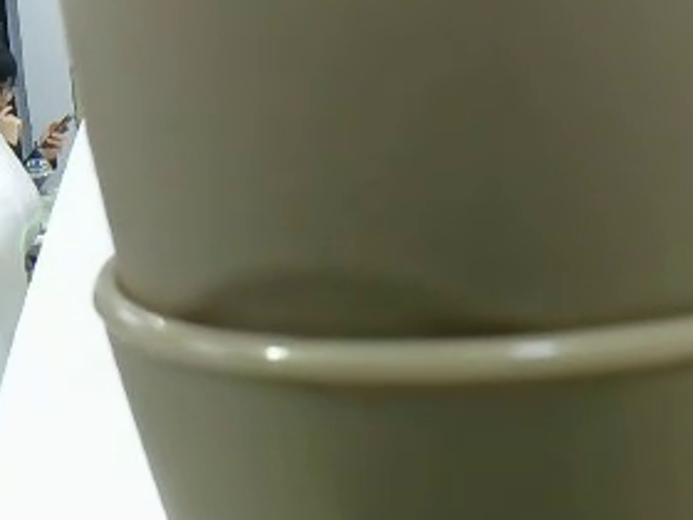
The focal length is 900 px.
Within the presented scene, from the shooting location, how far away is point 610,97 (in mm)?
51

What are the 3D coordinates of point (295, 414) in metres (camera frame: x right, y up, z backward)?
(-0.004, -0.010, -0.059)

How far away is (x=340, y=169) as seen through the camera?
0.179 feet

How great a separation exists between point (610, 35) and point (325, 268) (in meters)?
0.023

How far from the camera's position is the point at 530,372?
5.4 centimetres

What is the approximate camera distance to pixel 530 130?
2.02 inches

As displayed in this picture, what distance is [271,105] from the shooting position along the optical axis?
0.179 ft

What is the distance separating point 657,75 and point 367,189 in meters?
0.019

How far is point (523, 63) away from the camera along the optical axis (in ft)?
0.165

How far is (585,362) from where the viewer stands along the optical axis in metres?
0.054

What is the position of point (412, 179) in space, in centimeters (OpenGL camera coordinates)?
(0.4, 0.5, -5.3)

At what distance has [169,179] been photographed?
61 mm

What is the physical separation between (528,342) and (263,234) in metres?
0.018

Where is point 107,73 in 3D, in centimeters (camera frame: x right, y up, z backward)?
(-1.7, 1.4, -6.2)

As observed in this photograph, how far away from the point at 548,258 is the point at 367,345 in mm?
13

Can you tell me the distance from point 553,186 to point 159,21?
2.8 cm

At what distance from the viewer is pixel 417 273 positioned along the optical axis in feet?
0.181
